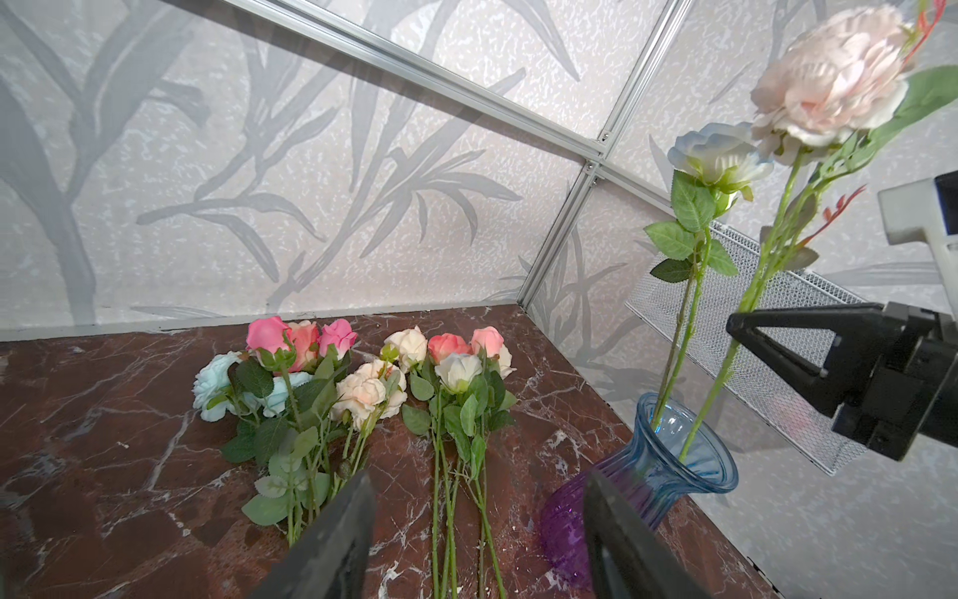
Would the fingertips go beyond being level with the pale pink peony near <829, 88> if the gripper moved 10 inches the way it points?
Answer:
Yes
From the camera's point of view, does the pale blue rose near <717, 155> need to move closer or farther to get to the pale pink peony near <829, 88>?
Answer:
Closer
In the frame, is the pale pink peony near <829, 88> left or right of the gripper jaws?
Answer:
Right
Which way do you shift the gripper sideways to narrow the gap between it and the pale blue rose near <717, 155>?
Answer:
Right
